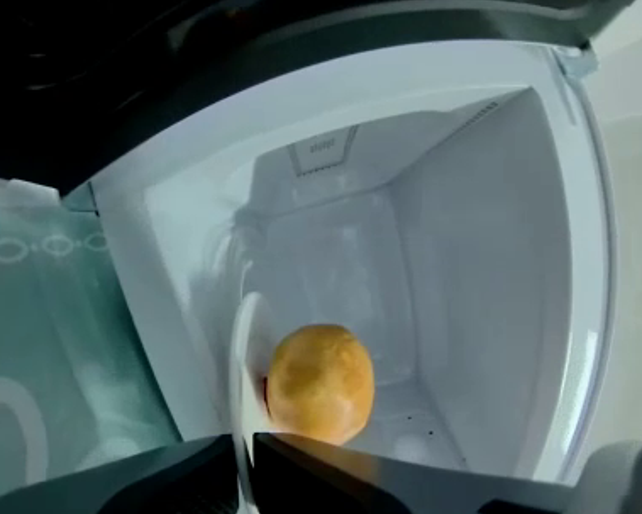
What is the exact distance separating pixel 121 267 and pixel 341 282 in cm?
30.2

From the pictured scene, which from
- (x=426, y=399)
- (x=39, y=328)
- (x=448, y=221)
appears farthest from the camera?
(x=426, y=399)

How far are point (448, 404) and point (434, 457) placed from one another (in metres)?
0.066

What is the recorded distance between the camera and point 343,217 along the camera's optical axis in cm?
36.3

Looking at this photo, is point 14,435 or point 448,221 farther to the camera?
point 448,221

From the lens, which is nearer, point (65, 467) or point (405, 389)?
point (65, 467)

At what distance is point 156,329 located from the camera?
0.104 m

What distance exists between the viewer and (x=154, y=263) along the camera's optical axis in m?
0.103

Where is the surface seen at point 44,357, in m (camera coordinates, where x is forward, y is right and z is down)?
(0.065, -0.122, 0.040)

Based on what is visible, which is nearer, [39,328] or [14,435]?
[14,435]

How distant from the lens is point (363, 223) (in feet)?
1.203

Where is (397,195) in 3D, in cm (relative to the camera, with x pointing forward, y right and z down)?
(34.2, 9.7, -7.8)

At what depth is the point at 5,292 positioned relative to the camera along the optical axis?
5.5 cm

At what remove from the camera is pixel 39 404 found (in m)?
0.054

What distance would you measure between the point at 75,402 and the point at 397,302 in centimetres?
38.0

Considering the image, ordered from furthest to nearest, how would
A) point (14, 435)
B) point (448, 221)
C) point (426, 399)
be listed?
point (426, 399) > point (448, 221) > point (14, 435)

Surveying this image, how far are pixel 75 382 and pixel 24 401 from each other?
0.029 meters

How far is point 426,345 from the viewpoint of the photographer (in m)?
0.338

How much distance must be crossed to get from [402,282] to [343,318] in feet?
0.319

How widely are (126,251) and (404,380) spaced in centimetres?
40.9

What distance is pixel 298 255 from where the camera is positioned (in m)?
0.361

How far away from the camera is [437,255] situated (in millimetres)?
286

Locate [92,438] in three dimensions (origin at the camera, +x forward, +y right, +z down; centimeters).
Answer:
(7.2, -11.0, 8.9)
